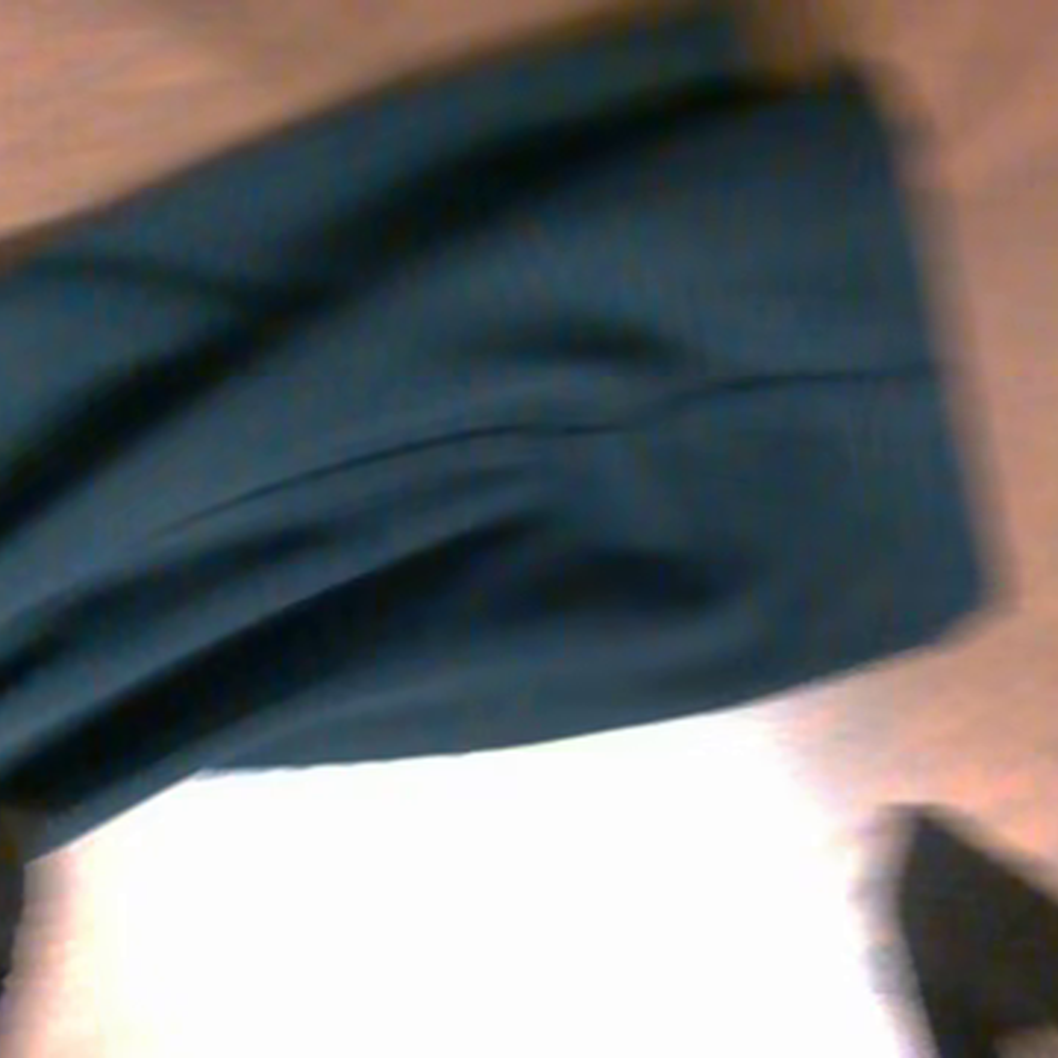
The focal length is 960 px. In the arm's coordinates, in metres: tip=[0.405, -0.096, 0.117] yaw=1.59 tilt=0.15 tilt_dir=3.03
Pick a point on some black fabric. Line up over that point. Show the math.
Black fabric: at (421, 454)
Where the gripper would land: (453, 531)
Offset right in the image ~ -0.007 m
Offset up in the image ~ 0.018 m
Image right, in the arm's axes = (cos(yaw), sin(yaw)) = (cos(1.59), sin(1.59)) = (-0.019, 1.000)
Image up, in the arm's axes = (-sin(yaw), cos(yaw)) = (-1.000, -0.019)
Move = offset right * image right + offset up * image up = -0.007 * (-0.019, 1.000) + 0.018 * (-1.000, -0.019) = (-0.018, -0.007) m
Goal = tip + move = (0.405, -0.096) + (-0.018, -0.007) = (0.387, -0.103) m
Distance to move = sqrt((-0.018)**2 + (-0.007)**2) = 0.019 m
Lined up already (within 0.02 m)? 0.019 < 0.02, so yes
